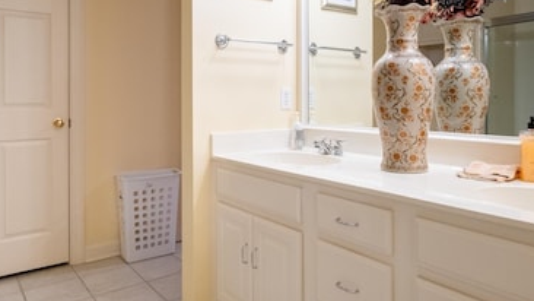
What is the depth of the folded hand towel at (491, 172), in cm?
133.8
